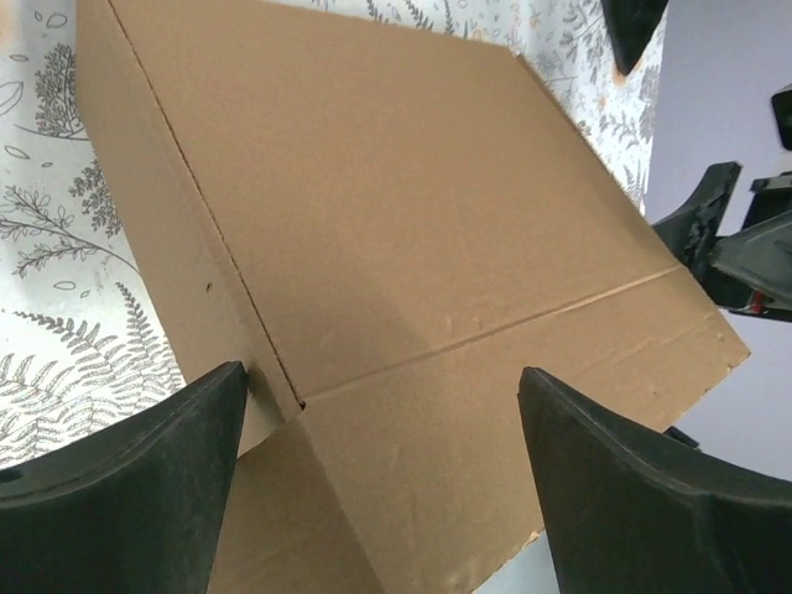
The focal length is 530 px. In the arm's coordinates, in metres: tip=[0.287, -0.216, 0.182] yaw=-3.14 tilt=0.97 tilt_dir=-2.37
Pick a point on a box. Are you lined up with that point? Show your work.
Box: at (396, 246)
Spot straight below the gripper: (377, 366)
Gap right in the picture ≈ 0.033 m
Gap up in the picture ≈ 0.028 m
Picture right, in the arm's axes = (cos(yaw), sin(yaw)) = (cos(-3.14), sin(-3.14)) = (-1.000, -0.002)
Picture up, in the arm's axes = (-sin(yaw), cos(yaw)) = (0.002, -1.000)
Move = gap right × picture right + gap up × picture up = 0.033 × (-1.000, -0.002) + 0.028 × (0.002, -1.000) = (-0.033, -0.028) m
New position = tip + move = (0.287, -0.216) + (-0.033, -0.028) = (0.254, -0.244) m
Distance to move = √((-0.033)² + (-0.028)²) = 0.043 m
Lined up (within 0.02 m)? 0.043 ≥ 0.02, so no
